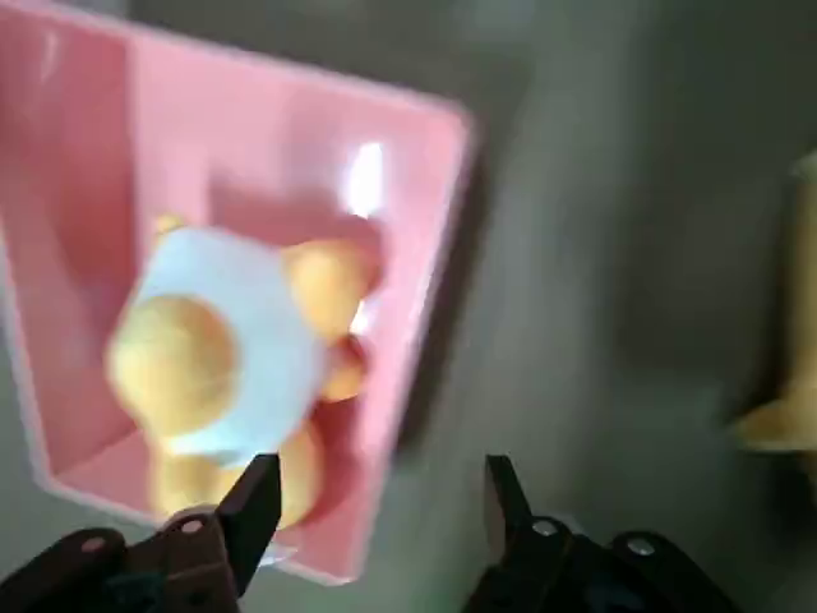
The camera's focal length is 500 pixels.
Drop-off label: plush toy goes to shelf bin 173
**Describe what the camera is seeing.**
A plush toy in yellow and white lies in a shiny pink container on a dark grayish surface. Part of another yellowish object shows at the right edge, and two black gripper fingers reach in from the bottom. The picture is rather blurry.

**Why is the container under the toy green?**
It isn't green; the container is pink.

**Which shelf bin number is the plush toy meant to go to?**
Bin 173

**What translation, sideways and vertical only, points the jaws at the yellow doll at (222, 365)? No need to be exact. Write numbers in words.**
Nine centimetres left, one centimetre up.

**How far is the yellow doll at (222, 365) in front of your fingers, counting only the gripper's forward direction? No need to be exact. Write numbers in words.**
Ten centimetres.

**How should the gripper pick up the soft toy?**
Squeeze gently around its body.

